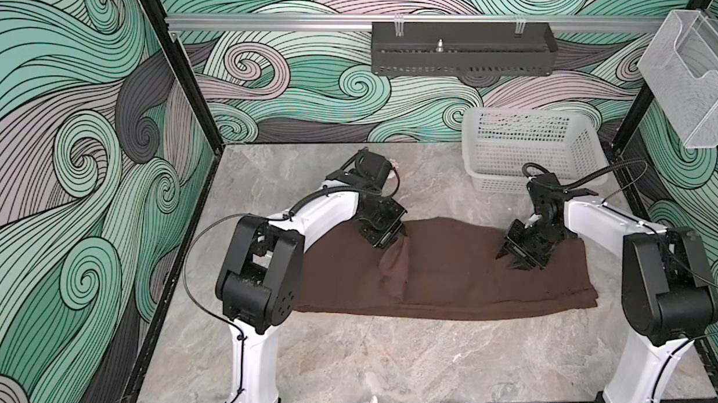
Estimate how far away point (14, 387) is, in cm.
61.9
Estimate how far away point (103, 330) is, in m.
0.806
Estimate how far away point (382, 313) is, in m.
0.903
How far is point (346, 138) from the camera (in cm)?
126.8
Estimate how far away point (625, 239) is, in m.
0.541
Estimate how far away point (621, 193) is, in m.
1.148
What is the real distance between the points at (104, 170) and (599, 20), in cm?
111.4
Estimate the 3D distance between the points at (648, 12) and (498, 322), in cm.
79.5
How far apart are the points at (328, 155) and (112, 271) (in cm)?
58.5
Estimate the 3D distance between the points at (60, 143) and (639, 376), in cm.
96.7
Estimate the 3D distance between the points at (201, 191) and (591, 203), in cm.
100.9
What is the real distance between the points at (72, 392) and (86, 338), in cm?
8.6
